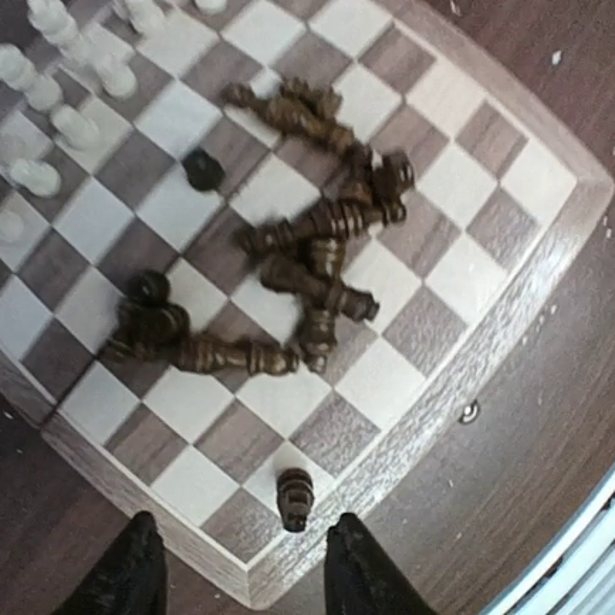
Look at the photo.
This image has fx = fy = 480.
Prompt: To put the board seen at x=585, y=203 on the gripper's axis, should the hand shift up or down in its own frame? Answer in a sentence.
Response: You'd move up.

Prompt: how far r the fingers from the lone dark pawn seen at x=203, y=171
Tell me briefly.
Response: Roughly 14.8 cm.

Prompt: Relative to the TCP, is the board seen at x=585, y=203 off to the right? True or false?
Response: True

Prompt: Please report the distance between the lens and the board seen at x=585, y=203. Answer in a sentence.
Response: I'd estimate 19.3 cm.

